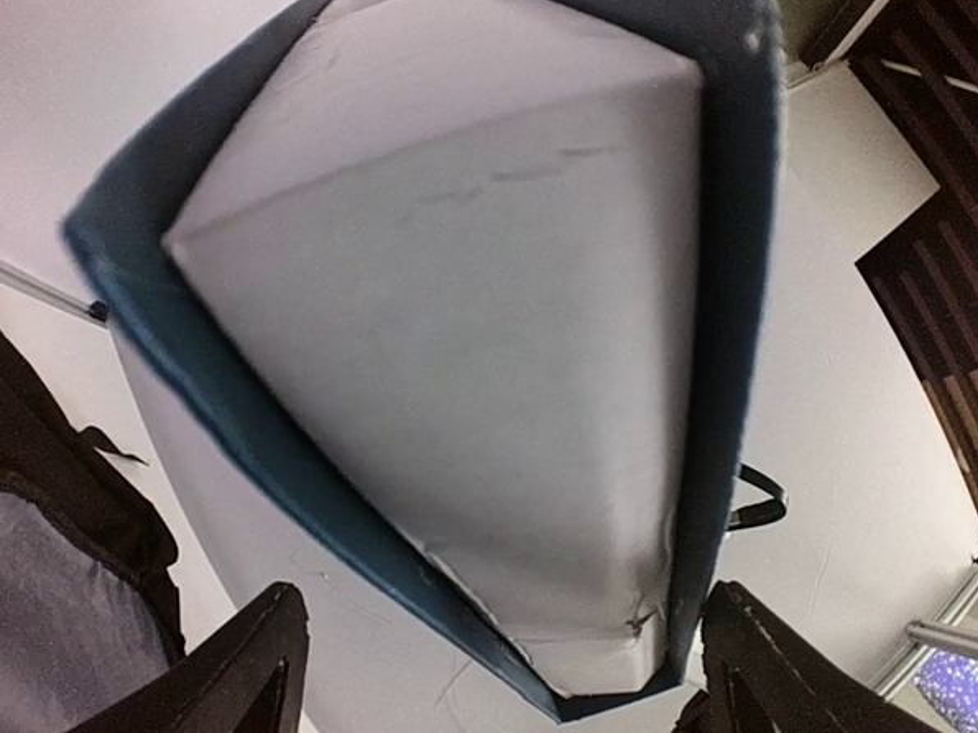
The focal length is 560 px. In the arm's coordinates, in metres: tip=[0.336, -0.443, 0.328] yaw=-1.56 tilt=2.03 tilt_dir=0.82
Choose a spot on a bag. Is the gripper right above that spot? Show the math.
Bag: at (50, 495)
Where the gripper would land: (500, 619)
Error right in the image ≈ -0.168 m
Error up in the image ≈ 0.145 m
Image right, in the arm's axes = (cos(yaw), sin(yaw)) = (cos(-1.56), sin(-1.56)) = (0.011, -1.000)
Image up, in the arm's axes = (-sin(yaw), cos(yaw)) = (1.000, 0.011)
Move = error right * image right + error up * image up = -0.168 * (0.011, -1.000) + 0.145 * (1.000, 0.011) = (0.143, 0.170) m
Goal = tip + move = (0.336, -0.443) + (0.143, 0.170) = (0.479, -0.273) m
Length of the move = sqrt(0.143^2 + 0.170^2) = 0.222 m
Lined up (within 0.02 m)? 0.222 >= 0.02, so no
